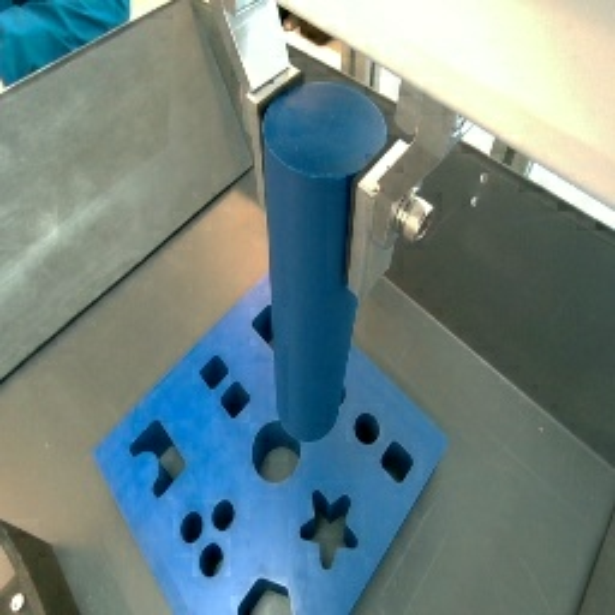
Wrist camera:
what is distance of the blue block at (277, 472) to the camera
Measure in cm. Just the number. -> 36.5
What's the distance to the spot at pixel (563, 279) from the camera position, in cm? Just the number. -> 39.2
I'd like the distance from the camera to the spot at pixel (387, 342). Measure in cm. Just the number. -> 43.2
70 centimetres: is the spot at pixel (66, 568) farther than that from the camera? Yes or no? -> No.
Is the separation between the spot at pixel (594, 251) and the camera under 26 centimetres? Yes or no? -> No.
